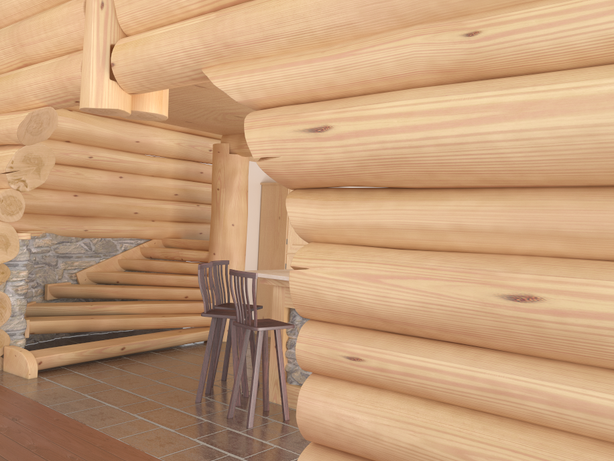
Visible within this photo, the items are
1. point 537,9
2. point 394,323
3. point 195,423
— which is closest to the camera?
point 537,9

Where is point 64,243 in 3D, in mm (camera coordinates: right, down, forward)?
(-3403, 189, 8330)

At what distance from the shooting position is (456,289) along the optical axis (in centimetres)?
277

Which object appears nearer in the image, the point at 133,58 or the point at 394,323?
the point at 394,323

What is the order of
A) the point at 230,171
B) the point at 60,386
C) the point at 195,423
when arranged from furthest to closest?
the point at 230,171 > the point at 60,386 > the point at 195,423

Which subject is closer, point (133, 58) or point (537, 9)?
point (537, 9)

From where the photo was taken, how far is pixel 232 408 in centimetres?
524

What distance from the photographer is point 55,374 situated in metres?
6.42

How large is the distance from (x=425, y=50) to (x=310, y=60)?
75 cm

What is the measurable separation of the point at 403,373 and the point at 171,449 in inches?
90.4

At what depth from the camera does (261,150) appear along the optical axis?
357 cm

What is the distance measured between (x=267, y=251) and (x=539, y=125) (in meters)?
7.04

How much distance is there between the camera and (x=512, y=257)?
2763mm

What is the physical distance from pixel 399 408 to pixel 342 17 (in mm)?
2124

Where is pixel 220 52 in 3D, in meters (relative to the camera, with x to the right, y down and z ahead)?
(-0.57, -1.18, 3.97)

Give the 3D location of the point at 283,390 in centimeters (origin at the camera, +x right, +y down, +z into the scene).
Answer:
(-21, 141, 525)

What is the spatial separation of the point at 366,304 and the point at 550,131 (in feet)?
3.99

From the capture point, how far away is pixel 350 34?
334cm

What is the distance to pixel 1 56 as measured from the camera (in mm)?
6113

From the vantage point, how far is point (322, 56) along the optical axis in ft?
11.2

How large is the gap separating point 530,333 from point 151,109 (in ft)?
12.3

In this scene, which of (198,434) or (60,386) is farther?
(60,386)

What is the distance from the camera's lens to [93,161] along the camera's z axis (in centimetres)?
851
